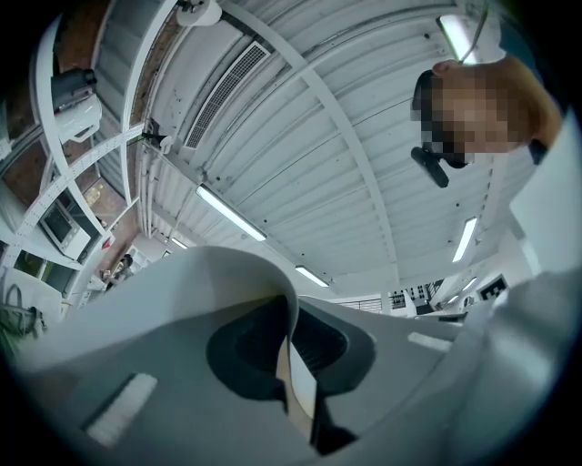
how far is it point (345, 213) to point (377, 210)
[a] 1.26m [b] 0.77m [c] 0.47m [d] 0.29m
c
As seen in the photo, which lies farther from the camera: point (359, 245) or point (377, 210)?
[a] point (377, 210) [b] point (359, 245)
b
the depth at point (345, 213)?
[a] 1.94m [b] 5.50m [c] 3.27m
a
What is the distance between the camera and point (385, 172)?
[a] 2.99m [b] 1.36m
b
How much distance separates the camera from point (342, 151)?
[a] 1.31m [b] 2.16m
a
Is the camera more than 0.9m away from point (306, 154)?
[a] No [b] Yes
b
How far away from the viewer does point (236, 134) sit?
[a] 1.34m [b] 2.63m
a
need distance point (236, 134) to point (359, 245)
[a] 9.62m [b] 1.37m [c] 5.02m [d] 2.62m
d
